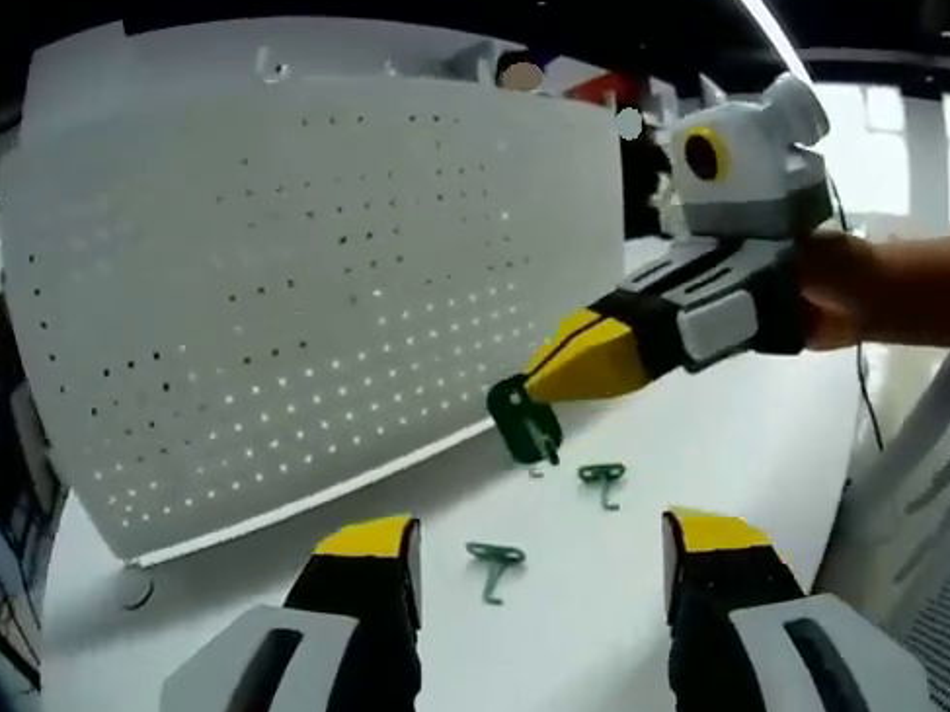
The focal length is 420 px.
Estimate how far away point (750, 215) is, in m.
0.169
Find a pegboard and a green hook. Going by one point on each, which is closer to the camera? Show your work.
Pegboard: pixel (295, 276), depth: about 29.4 cm
Green hook: pixel (525, 422), depth: about 17.1 cm
Compare the depths: 17.1 < 29.4
Answer: green hook
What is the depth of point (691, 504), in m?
0.313
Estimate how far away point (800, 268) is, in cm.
15.9
